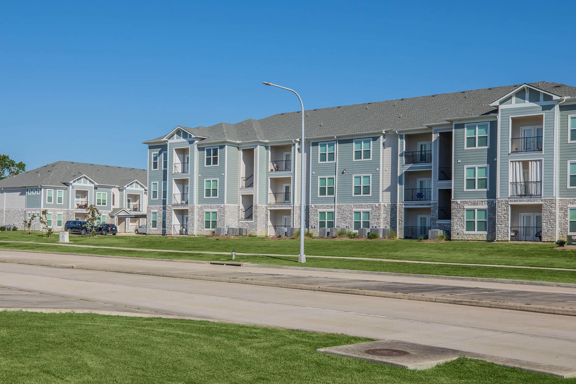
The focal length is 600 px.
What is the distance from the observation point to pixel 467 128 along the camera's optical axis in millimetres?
46222

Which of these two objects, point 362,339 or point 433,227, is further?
point 433,227

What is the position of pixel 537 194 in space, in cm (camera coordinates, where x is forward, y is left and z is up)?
(4285, -1798, -17)

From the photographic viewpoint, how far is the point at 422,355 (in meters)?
8.60

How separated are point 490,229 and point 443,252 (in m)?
8.36

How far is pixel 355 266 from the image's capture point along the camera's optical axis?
30.5 metres

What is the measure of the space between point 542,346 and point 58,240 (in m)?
52.8

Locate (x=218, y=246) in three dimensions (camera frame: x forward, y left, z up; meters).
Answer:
(45.99, 5.32, -4.19)

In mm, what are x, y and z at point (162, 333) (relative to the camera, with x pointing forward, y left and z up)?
(9800, 2047, -2316)

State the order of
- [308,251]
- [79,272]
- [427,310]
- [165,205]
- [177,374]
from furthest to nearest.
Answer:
1. [165,205]
2. [308,251]
3. [79,272]
4. [427,310]
5. [177,374]

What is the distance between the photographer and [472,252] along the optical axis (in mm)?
37989

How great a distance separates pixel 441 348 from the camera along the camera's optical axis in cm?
929

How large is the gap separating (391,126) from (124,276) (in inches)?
1291

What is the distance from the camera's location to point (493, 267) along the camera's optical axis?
29.2 metres

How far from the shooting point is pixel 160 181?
6656 centimetres

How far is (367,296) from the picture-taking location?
60.8 ft

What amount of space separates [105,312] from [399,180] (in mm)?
39990

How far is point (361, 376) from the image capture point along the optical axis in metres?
7.18

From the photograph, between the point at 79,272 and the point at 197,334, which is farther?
the point at 79,272

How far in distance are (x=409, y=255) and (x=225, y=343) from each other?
29523mm

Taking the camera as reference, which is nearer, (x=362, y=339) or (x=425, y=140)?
(x=362, y=339)

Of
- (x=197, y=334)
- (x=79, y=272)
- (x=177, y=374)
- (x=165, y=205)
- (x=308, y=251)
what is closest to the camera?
(x=177, y=374)

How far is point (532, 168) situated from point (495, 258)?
12072 millimetres
